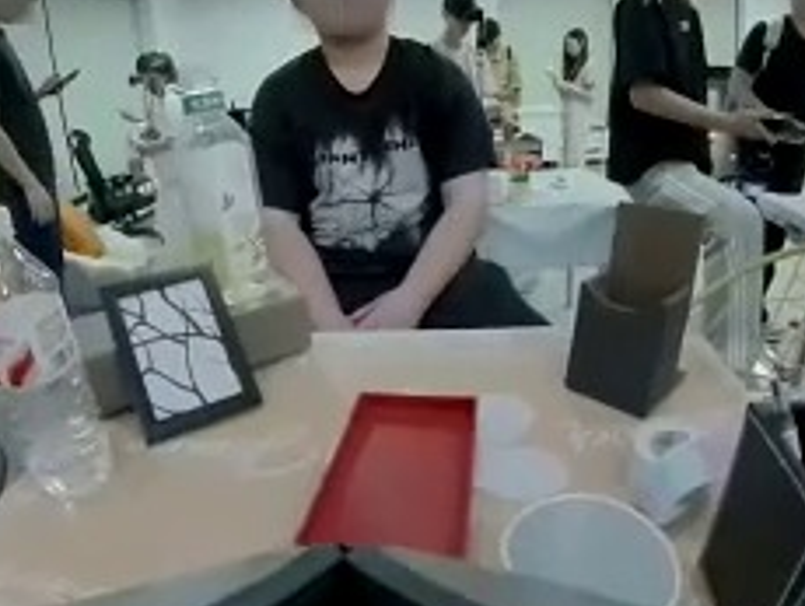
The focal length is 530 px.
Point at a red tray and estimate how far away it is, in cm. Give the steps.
Pixel: (397, 471)
Opposite edges: (325, 466), (475, 479)
Span in the image = √((475 - 325)² + (479 - 466)²) = 151 px
Real span ≈ 10.9 cm
Distance = focal length × real span / span in the image = 530 × 10.9 / 151 = 38.3 cm
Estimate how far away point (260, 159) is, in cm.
97.0
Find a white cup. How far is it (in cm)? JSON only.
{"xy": [596, 555], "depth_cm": 21.2}
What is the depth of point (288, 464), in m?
0.393
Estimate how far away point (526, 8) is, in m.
4.843
